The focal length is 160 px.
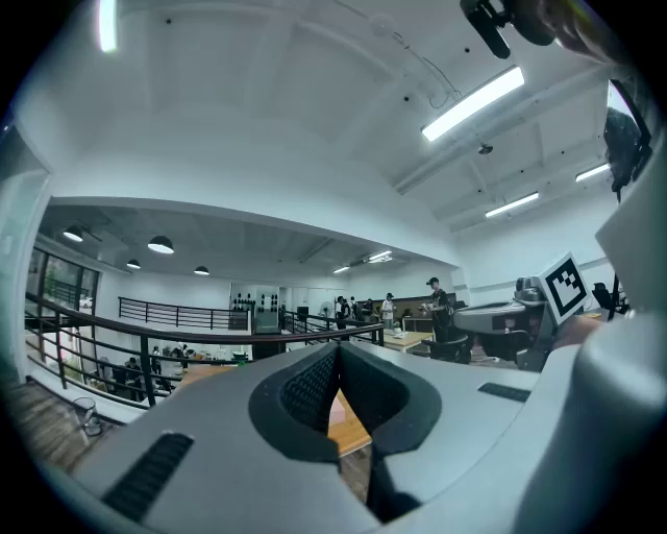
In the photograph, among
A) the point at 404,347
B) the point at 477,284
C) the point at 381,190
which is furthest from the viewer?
the point at 477,284

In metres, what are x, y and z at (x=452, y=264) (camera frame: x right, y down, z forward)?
(3.043, -0.022, 3.521)

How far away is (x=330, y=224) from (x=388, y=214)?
1.20 meters

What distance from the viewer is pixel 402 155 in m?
2.28

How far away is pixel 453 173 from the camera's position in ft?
8.04

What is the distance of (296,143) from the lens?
185.8 cm

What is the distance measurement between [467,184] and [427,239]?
1603 millimetres

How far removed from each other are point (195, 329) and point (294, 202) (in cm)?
684.4

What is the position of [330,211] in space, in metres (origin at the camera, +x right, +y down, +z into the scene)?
(-0.051, -0.664, 1.871)

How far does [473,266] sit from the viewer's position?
3598mm

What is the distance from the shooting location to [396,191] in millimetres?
2819

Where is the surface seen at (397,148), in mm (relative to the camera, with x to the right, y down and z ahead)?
(1037, -1937, 2160)

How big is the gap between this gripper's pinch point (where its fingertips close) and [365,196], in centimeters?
248.0

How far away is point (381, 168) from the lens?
101.14 inches

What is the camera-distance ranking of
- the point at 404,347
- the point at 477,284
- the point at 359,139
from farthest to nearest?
the point at 477,284 > the point at 359,139 > the point at 404,347

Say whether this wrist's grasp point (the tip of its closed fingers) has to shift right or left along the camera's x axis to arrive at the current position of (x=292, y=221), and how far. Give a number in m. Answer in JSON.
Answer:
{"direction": "left", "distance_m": 0.457}

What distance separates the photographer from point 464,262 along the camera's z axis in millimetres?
3832

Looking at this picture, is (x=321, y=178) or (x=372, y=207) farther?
(x=372, y=207)

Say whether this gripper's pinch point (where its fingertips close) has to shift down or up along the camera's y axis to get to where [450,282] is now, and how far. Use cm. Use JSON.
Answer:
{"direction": "down", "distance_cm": 46.8}

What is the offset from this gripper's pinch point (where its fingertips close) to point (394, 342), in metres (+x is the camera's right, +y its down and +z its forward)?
(0.777, 0.971, 1.778)

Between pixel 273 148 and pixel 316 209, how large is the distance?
100.9 centimetres

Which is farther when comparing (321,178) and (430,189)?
(430,189)

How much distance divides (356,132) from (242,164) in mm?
1700

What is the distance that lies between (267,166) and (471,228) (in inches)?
206.37

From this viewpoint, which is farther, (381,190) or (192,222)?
(192,222)

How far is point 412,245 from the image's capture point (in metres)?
2.62

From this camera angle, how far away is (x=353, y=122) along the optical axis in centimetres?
179.5
